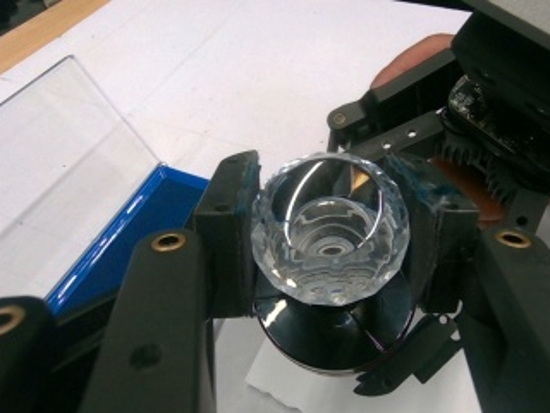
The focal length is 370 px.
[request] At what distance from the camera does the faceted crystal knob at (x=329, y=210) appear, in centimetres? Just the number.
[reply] 9.2
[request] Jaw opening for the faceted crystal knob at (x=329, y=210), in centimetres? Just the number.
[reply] 3.7
